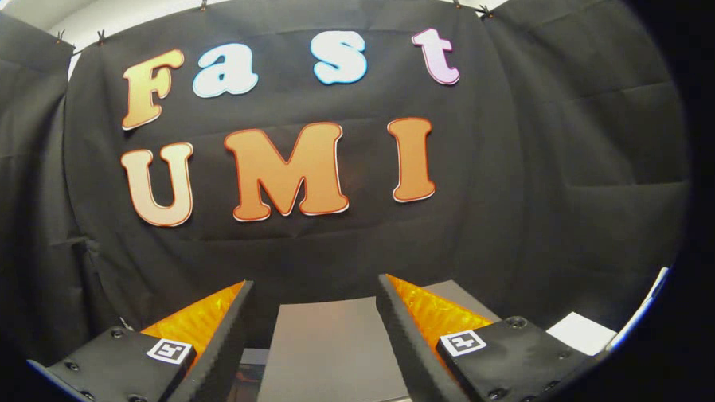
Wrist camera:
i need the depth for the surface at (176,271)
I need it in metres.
0.788 metres.
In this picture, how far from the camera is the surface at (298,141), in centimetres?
76.7 centimetres.
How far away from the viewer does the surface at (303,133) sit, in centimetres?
76.4 centimetres.
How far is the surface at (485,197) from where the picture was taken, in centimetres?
89.4 centimetres.
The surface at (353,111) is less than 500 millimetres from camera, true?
No.
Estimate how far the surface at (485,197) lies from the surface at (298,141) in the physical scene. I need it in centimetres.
70.3 centimetres.
